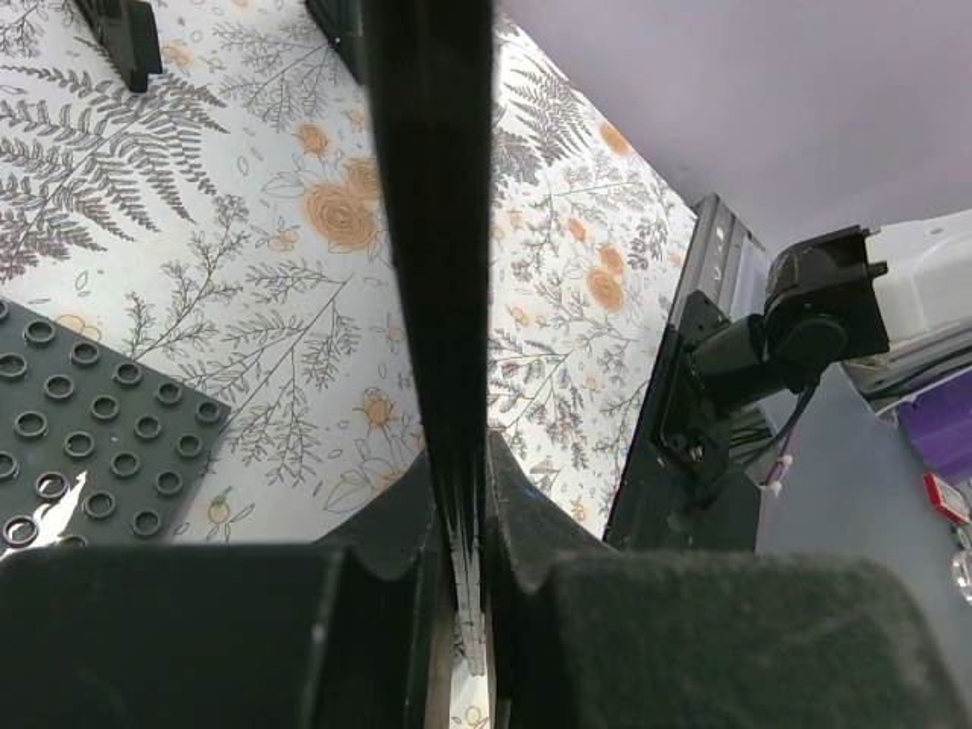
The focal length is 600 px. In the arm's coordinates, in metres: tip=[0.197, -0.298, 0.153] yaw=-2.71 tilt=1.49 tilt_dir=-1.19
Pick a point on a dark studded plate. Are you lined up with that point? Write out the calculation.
Dark studded plate: at (91, 454)
Going straight down, the gripper lands at: (286, 566)
Gap right in the picture ≈ -0.080 m
Gap up in the picture ≈ 0.023 m
Picture right, in the arm's axes = (cos(yaw), sin(yaw)) = (cos(-2.71), sin(-2.71)) = (-0.908, -0.418)
Picture up, in the arm's axes = (-sin(yaw), cos(yaw)) = (0.418, -0.908)
Move = gap right * picture right + gap up * picture up = -0.080 * (-0.908, -0.418) + 0.023 * (0.418, -0.908) = (0.082, 0.013) m
Goal = tip + move = (0.197, -0.298) + (0.082, 0.013) = (0.279, -0.285) m
Distance to move = sqrt(0.082^2 + 0.013^2) = 0.083 m
Lined up (within 0.02 m)? 0.083 >= 0.02, so no
